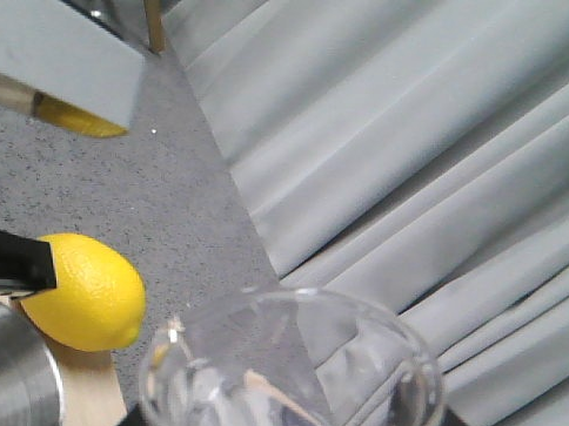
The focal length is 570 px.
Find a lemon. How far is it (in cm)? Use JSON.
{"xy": [94, 311], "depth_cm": 33.8}
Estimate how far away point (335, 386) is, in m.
0.12
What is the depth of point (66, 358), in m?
0.37
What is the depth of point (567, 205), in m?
0.59
